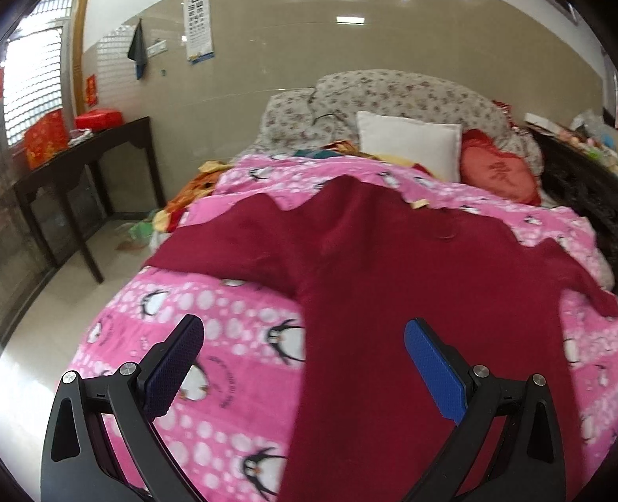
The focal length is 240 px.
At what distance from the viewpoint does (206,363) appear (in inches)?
7.53

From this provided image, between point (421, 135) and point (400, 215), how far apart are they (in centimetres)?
61.4

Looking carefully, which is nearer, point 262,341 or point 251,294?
point 262,341

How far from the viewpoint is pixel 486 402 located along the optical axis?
0.154 feet

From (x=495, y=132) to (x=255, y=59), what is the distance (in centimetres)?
122.6

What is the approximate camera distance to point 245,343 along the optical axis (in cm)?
21.4

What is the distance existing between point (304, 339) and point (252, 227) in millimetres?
153

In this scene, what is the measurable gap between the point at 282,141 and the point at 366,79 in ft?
1.452

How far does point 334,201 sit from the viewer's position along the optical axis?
0.992 feet

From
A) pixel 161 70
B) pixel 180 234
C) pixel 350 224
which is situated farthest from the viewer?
pixel 161 70

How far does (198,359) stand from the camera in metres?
0.192

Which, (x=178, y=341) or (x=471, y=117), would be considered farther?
(x=471, y=117)

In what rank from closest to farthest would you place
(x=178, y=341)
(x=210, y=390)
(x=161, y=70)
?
(x=178, y=341)
(x=210, y=390)
(x=161, y=70)

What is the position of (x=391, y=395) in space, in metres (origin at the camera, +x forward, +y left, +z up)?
(0.172, -0.071, -0.122)

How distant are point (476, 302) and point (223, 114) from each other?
1445mm

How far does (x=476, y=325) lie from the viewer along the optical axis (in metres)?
0.211

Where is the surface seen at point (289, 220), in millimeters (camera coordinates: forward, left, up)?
(293, 24, 37)

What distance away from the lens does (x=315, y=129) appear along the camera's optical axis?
86.3 cm

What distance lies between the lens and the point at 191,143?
1.313 metres

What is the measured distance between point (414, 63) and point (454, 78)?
0.720 ft

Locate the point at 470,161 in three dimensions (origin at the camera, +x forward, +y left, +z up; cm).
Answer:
(74.4, -62.5, 34.5)

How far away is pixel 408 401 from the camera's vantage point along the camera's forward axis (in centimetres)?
16.6

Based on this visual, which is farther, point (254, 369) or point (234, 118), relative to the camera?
point (234, 118)
